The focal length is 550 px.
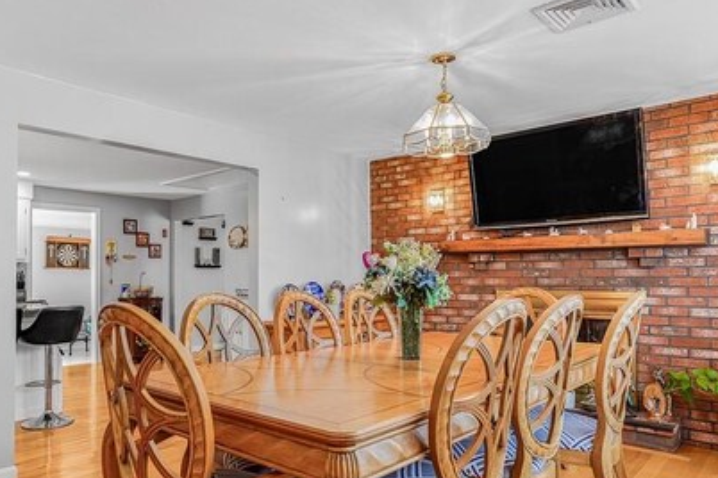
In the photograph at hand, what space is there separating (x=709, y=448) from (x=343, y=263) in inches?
117

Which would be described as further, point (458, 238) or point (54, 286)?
point (54, 286)

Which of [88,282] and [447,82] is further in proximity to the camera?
[88,282]

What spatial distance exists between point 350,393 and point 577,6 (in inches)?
75.9

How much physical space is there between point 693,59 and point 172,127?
3.04 meters

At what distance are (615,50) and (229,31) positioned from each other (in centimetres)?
196

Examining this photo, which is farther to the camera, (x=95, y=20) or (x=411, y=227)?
(x=411, y=227)

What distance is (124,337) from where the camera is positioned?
4.13ft

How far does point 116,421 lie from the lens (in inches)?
51.1

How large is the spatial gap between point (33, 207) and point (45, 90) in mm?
3801

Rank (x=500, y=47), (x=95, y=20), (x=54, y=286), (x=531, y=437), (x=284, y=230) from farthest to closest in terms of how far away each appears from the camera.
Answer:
(x=54, y=286) > (x=284, y=230) > (x=500, y=47) > (x=95, y=20) > (x=531, y=437)

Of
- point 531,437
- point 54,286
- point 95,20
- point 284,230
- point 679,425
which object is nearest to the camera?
point 531,437

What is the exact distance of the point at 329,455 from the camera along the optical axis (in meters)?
1.17

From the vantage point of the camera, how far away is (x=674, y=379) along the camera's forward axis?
141 inches

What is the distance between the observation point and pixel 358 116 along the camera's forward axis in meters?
4.00

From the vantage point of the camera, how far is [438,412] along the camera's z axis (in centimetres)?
133

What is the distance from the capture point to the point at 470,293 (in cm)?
463

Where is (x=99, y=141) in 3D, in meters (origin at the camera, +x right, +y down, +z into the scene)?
(-1.57, -0.59, 3.20)

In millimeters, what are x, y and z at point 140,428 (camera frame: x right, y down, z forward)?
(-551, 480, 1289)

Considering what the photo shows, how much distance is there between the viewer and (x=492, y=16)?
2566mm

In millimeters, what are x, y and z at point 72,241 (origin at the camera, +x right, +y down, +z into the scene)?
(-3865, 32, 6987)

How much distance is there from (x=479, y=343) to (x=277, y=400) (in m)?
0.54

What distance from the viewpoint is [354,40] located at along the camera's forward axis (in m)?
2.73
